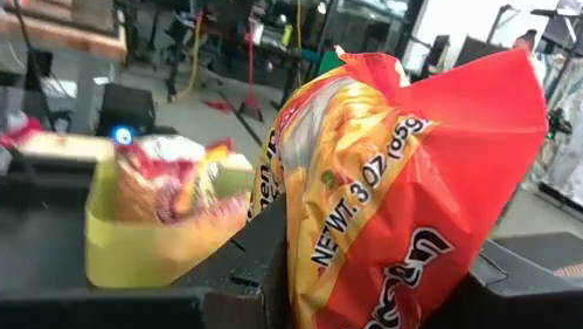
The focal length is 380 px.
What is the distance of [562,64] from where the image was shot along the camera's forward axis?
3044mm

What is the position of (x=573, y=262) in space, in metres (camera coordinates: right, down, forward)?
(2.148, 0.751, 2.777)

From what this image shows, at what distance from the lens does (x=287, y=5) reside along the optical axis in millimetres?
4647

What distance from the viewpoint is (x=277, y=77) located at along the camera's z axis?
490.6 cm

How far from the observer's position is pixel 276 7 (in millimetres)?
4619

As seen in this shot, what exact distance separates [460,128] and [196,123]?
3.410 metres

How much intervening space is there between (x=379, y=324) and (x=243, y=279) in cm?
2.7

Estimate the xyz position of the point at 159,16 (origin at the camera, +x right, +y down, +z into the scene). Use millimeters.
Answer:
(-1406, -1577, 4093)

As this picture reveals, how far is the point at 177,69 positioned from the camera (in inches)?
164.76

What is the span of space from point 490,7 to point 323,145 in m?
5.645

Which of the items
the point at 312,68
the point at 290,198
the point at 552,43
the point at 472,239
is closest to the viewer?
the point at 472,239

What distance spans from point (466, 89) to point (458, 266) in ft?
0.109

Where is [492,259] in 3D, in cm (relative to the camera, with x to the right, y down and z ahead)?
(3.6, 1.7, 6.6)

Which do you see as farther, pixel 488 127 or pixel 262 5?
pixel 262 5

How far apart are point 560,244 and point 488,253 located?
378.6cm

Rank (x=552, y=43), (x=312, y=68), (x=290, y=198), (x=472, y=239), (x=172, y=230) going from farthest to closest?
(x=312, y=68) > (x=552, y=43) > (x=172, y=230) > (x=290, y=198) > (x=472, y=239)

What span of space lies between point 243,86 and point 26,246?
4736 millimetres

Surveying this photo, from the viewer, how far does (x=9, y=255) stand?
0.328m

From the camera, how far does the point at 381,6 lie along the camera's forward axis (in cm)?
521.1

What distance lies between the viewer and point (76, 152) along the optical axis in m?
0.486

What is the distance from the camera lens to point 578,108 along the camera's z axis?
415.7 centimetres

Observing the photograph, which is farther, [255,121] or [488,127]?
[255,121]
